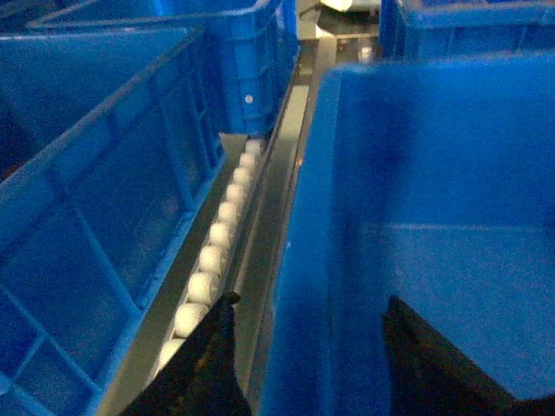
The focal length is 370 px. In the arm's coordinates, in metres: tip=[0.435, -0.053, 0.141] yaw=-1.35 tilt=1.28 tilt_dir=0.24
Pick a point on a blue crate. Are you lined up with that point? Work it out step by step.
Blue crate: at (102, 110)
Going straight down, the gripper lands at: (312, 329)
Error right in the image ≈ -0.133 m
Error up in the image ≈ 0.189 m
Image right, in the arm's axes = (cos(yaw), sin(yaw)) = (cos(-1.35), sin(-1.35)) = (0.219, -0.976)
Image up, in the arm's axes = (-sin(yaw), cos(yaw)) = (0.976, 0.219)
Move = error right · image right + error up · image up = -0.133 · (0.219, -0.976) + 0.189 · (0.976, 0.219) = (0.155, 0.171) m
New position = tip + move = (0.435, -0.053) + (0.155, 0.171) = (0.590, 0.118) m
Distance to move = √(0.155² + 0.171²) = 0.231 m
Lined up (within 0.02 m)? 0.231 ≥ 0.02, so no
